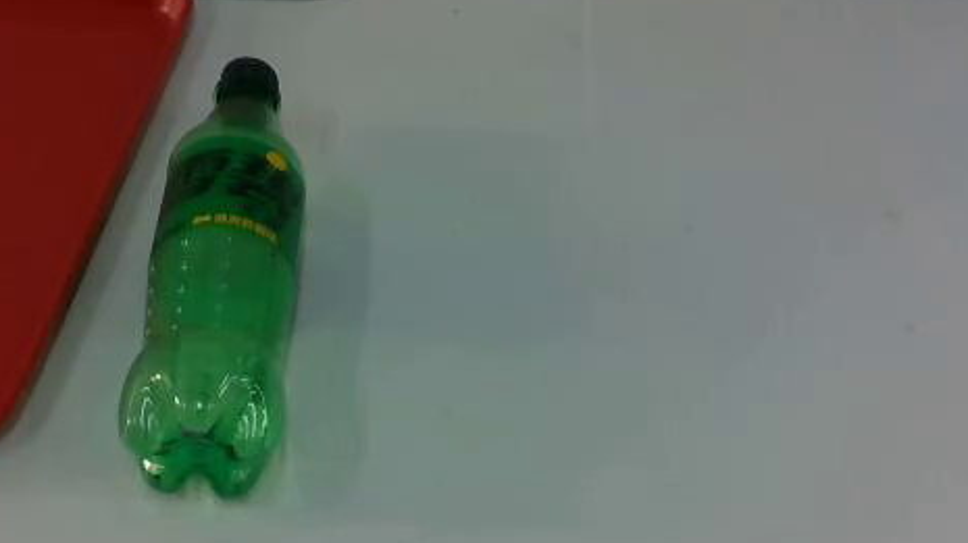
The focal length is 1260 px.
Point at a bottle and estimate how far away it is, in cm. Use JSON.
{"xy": [202, 394], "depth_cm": 46.2}
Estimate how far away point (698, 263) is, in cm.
57.3
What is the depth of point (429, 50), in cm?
68.4
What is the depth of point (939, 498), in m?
0.486
